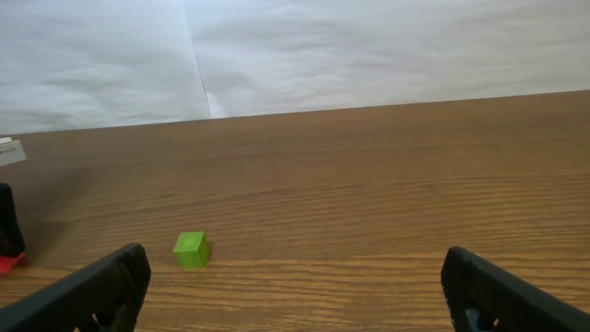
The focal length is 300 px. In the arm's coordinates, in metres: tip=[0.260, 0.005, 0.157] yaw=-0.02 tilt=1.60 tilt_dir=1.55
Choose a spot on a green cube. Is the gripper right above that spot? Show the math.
Green cube: pixel (191, 250)
Where the gripper would land: below the image
Error right in the image ~ -0.131 m
Error up in the image ~ 0.137 m
Image right, in the arm's axes = (cos(yaw), sin(yaw)) = (cos(-0.02), sin(-0.02)) = (1.000, -0.020)
Image up, in the arm's axes = (-sin(yaw), cos(yaw)) = (0.020, 1.000)
Move = error right * image right + error up * image up = -0.131 * (1.000, -0.020) + 0.137 * (0.020, 1.000) = (-0.128, 0.140) m
Goal = tip + move = (0.260, 0.005) + (-0.128, 0.140) = (0.132, 0.145) m
Length of the move = sqrt((-0.128)**2 + 0.140**2) = 0.190 m
Lined up (within 0.02 m)? 0.190 >= 0.02, so no
